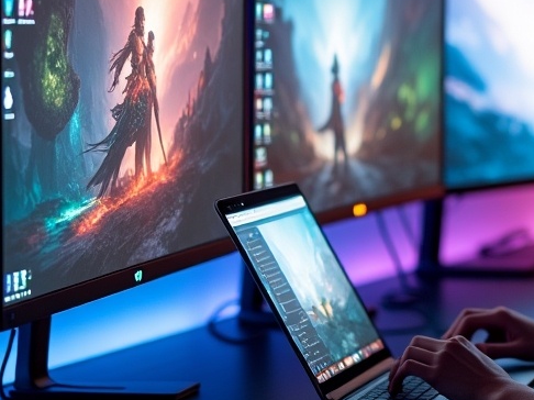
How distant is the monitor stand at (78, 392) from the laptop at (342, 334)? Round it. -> 1 foot.
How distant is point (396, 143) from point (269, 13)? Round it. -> 1 foot.
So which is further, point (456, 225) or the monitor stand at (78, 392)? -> Point (456, 225).
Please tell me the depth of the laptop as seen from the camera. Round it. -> 7 feet.
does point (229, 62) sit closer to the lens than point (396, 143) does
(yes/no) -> Yes.
